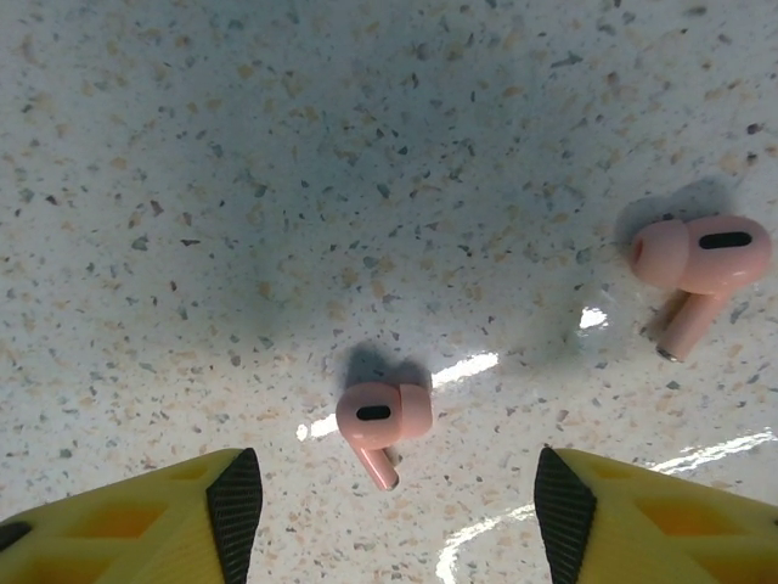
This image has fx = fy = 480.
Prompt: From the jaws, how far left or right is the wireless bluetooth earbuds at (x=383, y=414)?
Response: Left 0.3 centimeters.

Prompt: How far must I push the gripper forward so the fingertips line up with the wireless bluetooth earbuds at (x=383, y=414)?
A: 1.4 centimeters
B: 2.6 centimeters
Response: A

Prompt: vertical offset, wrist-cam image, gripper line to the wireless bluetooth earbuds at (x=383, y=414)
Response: Up 0.3 centimeters.

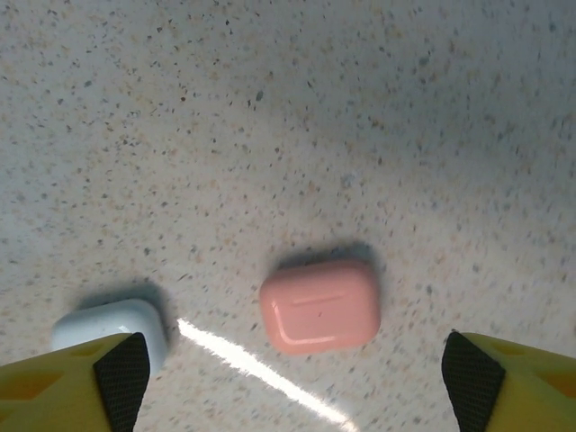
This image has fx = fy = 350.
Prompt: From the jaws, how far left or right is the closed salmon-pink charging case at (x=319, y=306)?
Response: Right 1.3 centimeters.

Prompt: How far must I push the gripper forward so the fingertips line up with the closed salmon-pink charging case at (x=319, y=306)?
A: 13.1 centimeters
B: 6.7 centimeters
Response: B

